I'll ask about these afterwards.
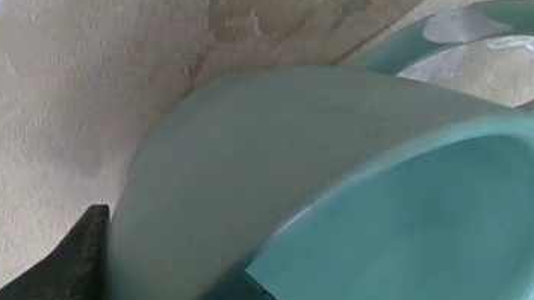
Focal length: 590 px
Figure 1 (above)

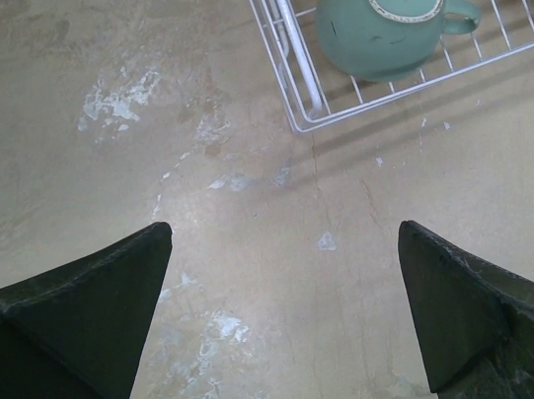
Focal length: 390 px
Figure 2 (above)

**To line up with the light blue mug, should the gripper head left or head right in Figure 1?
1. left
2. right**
2

